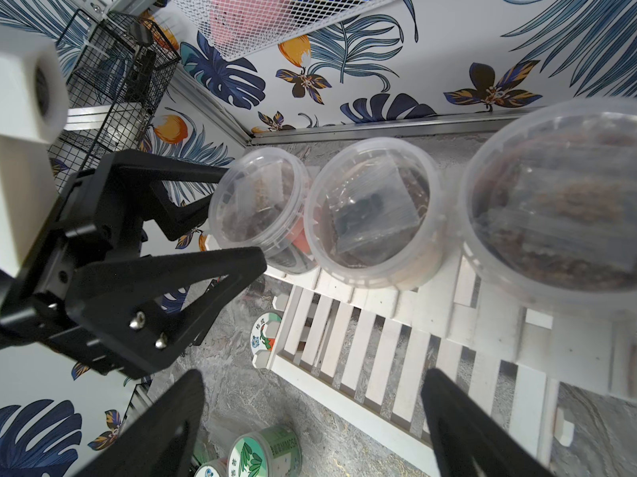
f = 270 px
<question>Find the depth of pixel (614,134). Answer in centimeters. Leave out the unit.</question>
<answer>8.9</answer>
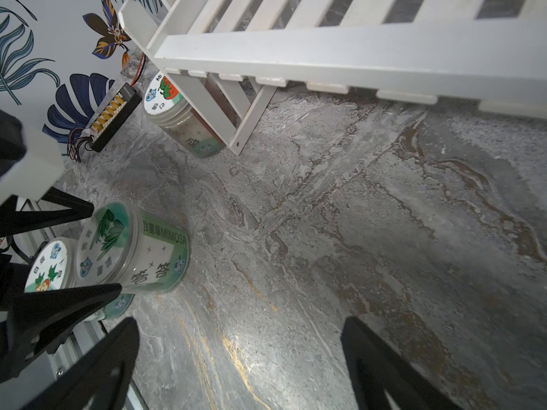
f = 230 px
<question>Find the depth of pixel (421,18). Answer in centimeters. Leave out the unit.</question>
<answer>10.3</answer>
